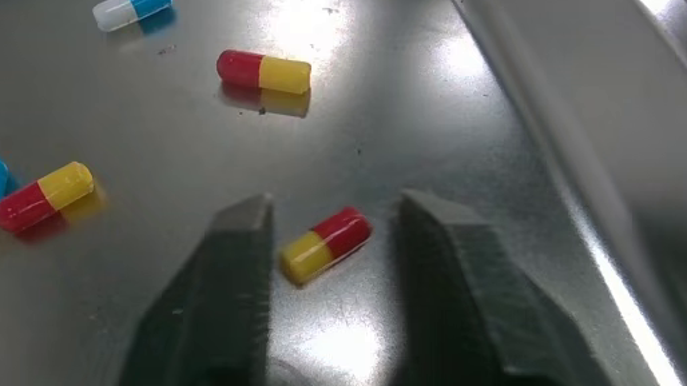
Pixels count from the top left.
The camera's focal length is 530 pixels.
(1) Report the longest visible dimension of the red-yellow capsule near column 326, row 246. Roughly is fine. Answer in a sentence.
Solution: The estimate for the length of the red-yellow capsule near column 326, row 246 is 18 millimetres.
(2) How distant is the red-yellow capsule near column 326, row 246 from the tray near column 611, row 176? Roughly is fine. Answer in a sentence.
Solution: The actual distance between the tray near column 611, row 176 and the red-yellow capsule near column 326, row 246 is close to 55 millimetres.
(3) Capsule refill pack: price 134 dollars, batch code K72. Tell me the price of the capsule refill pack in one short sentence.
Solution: The capsule refill pack costs 134 dollars.
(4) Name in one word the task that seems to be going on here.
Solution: Grasping
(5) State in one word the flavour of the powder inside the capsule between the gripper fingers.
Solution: Unknown
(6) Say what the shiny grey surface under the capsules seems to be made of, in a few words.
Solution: Smooth, reflective metal
